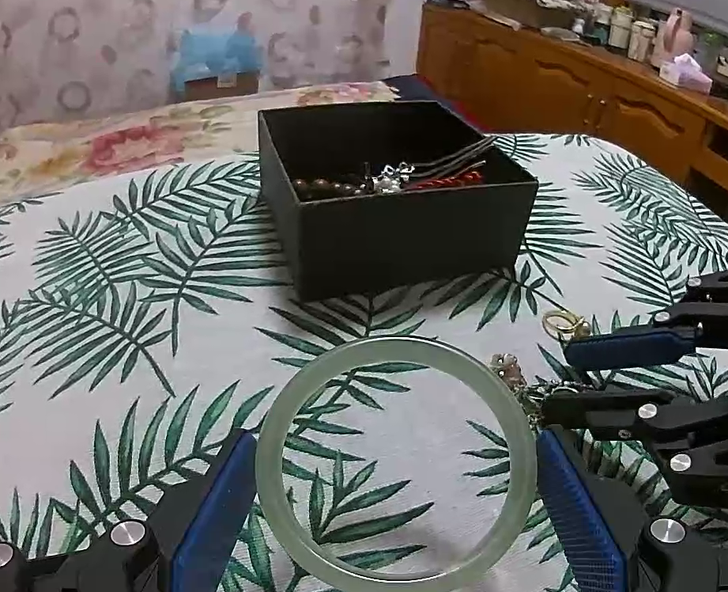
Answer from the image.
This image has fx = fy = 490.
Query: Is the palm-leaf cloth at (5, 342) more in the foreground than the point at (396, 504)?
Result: Nope.
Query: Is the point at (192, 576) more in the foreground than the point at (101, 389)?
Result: Yep.
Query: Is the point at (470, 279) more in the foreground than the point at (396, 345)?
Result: Nope.
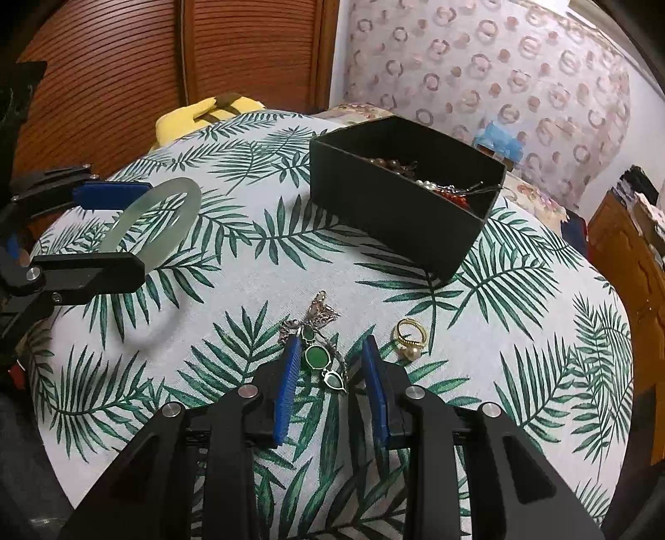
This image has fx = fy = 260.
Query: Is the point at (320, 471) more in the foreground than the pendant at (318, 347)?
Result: Yep.
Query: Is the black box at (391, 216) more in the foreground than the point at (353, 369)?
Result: Nope.
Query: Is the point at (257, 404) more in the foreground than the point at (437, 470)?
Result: Nope.
